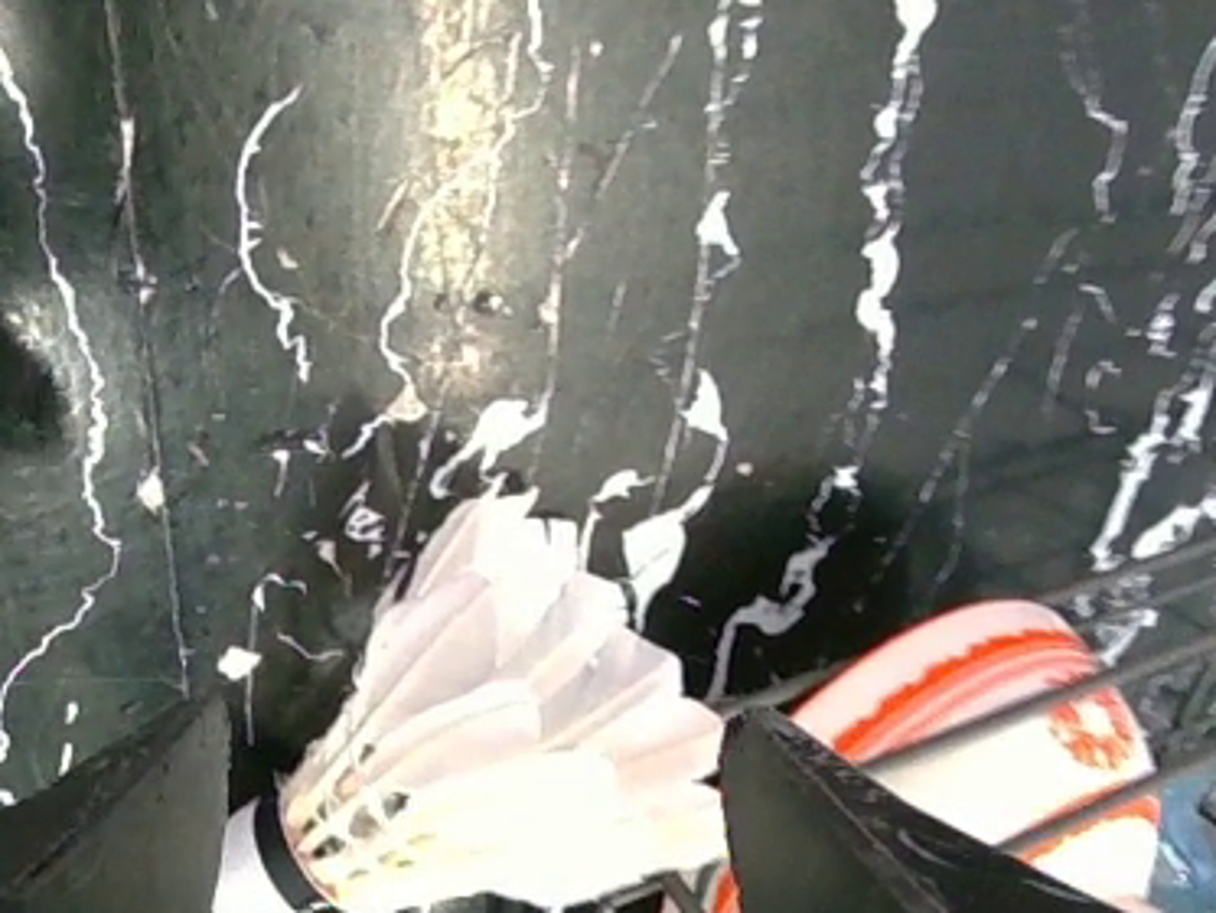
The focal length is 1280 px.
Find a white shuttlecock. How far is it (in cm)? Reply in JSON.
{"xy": [523, 754], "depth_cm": 17.3}
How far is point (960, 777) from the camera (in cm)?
22.4
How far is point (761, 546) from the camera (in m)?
0.25
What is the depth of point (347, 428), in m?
0.19
